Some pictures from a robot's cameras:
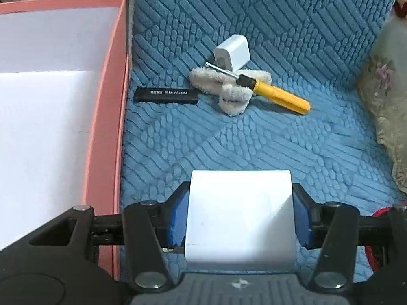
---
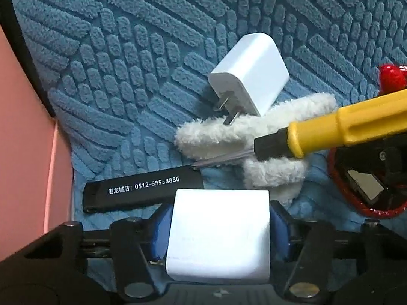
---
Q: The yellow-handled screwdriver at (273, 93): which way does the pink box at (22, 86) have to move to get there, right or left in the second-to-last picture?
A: right
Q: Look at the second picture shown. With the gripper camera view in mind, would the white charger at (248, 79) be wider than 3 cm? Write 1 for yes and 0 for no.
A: 1
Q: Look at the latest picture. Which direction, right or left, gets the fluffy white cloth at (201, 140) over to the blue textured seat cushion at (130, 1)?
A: left
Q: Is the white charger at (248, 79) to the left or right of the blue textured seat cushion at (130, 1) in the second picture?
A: right
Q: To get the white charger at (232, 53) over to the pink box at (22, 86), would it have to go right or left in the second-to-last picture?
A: left
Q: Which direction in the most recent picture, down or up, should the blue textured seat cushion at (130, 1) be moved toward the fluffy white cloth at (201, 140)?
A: down
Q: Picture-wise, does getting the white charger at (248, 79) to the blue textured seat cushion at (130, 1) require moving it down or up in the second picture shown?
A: up
